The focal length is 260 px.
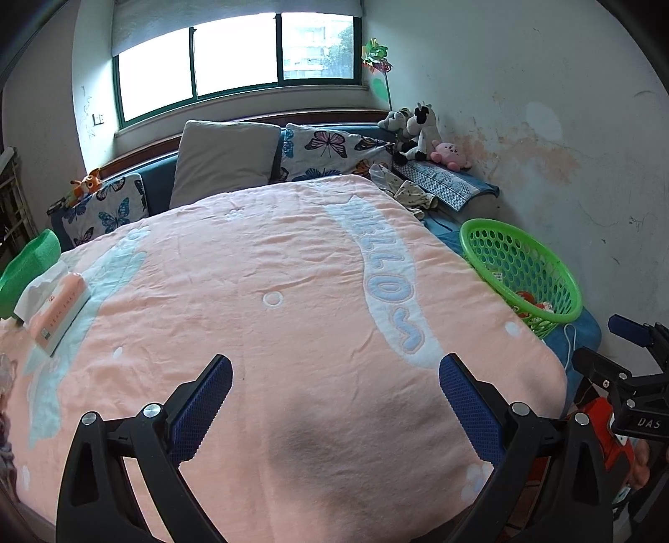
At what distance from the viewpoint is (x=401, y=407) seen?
201mm

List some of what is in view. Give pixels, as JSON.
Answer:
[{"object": "pink tissue pack", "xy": [56, 311]}]

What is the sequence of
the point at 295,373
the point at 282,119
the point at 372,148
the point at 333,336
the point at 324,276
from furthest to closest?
the point at 282,119, the point at 372,148, the point at 324,276, the point at 333,336, the point at 295,373

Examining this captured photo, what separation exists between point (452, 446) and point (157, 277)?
0.444 meters

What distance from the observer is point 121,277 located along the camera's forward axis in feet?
1.142

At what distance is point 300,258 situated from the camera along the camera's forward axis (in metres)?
0.366

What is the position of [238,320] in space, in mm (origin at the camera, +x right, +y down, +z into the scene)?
(-109, 41, 279)

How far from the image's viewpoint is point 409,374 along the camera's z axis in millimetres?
226

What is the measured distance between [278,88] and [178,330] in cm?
196.0

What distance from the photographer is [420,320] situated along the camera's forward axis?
278 mm

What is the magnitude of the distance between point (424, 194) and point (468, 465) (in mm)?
1168

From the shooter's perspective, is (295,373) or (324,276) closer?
(295,373)

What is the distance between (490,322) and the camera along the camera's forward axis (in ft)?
0.873

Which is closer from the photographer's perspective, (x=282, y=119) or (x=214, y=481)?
(x=214, y=481)

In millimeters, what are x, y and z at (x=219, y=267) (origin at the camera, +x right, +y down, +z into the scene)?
(-169, -24, 354)

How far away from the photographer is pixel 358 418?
0.643ft

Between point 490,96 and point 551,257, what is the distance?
94.2cm

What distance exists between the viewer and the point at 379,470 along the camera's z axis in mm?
160
